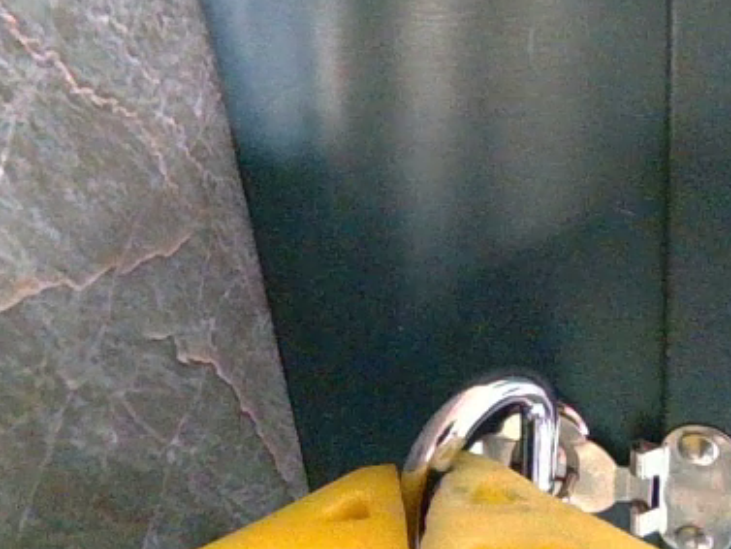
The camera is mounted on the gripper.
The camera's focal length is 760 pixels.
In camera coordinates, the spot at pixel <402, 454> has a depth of 117 mm.
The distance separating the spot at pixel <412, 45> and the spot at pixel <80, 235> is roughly 43 mm.
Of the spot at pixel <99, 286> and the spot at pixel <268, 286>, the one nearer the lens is the spot at pixel <99, 286>.
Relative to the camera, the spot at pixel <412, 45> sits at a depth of 88 mm.
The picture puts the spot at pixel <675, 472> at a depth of 98 mm.
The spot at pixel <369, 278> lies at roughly 105 mm from the camera.
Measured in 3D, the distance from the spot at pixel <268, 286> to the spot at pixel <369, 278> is 18 mm.
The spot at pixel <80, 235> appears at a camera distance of 85 mm.
